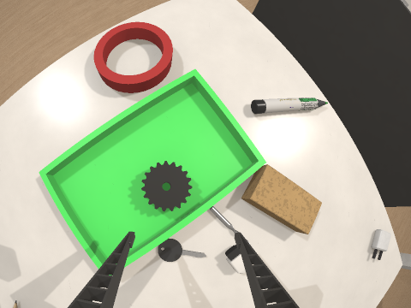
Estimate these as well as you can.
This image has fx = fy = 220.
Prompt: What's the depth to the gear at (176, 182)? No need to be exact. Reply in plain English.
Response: The camera sees the gear at (176, 182) at a depth of 0.21 metres.

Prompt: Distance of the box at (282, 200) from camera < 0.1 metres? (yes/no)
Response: no

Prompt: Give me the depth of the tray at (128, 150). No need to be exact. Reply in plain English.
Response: In camera coordinates, the tray at (128, 150) has a depth of 0.23 metres.

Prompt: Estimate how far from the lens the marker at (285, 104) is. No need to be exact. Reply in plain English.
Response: The distance from the camera to the marker at (285, 104) is 0.27 metres.

